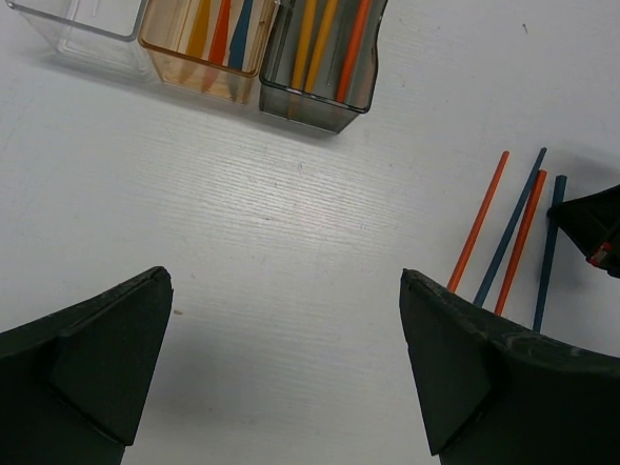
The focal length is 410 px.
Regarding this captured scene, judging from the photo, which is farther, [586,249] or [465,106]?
[465,106]

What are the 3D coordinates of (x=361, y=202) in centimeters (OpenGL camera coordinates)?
(4.4, 2.5, -35.3)

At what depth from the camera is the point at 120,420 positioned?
10.7 centimetres

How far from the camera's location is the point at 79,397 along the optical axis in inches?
3.44

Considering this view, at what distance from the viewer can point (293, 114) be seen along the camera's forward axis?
32.9cm

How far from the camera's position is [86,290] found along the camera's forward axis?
307 mm

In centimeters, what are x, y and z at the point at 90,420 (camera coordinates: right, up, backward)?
(-5.0, -4.3, -9.2)

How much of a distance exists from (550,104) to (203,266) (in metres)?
0.353

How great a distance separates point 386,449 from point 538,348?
312mm

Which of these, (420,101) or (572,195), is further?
(572,195)

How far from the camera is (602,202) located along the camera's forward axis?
13.20 inches

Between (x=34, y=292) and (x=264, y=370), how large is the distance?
0.604 ft

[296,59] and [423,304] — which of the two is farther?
[296,59]

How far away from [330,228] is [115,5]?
0.249 metres

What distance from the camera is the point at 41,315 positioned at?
0.984 feet

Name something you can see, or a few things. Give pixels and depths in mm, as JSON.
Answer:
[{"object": "boxes", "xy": [196, 65], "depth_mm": 278}]

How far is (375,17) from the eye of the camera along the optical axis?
0.321 metres

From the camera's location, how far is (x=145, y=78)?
0.325m
